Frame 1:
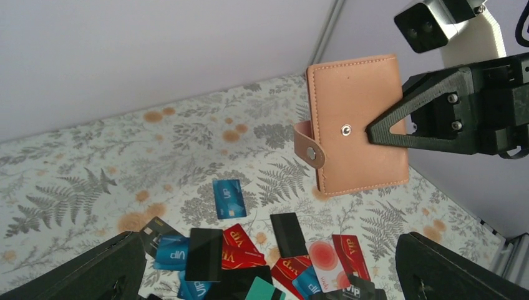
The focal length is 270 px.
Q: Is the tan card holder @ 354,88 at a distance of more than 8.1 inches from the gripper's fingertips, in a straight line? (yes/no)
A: no
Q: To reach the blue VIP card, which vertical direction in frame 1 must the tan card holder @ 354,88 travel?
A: down
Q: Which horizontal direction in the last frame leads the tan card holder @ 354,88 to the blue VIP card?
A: left
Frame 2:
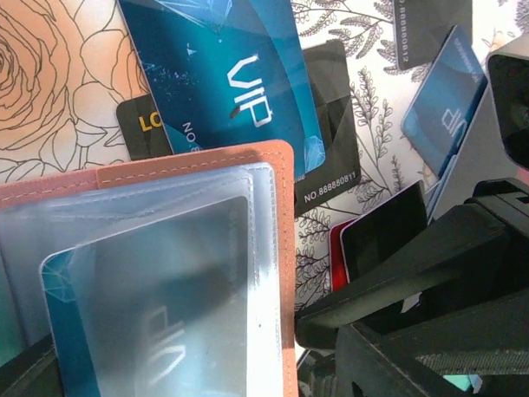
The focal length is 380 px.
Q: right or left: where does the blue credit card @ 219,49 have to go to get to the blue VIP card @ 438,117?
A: right
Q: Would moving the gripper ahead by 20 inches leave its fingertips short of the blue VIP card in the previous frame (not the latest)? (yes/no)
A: no
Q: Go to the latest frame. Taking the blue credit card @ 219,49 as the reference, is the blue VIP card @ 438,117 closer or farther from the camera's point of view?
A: farther
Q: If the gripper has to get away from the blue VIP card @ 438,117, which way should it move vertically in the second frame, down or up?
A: down
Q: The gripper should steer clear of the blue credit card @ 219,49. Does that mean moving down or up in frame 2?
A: down
